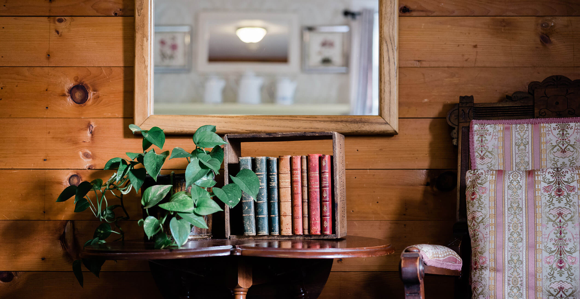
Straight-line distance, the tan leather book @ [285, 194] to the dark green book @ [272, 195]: 1.1 in.
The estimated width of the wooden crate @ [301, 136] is 11.0 in.
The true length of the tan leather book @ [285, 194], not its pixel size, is 7.1 in.
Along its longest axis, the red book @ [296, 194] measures 7.0 in.
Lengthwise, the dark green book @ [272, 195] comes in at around 7.0 in.
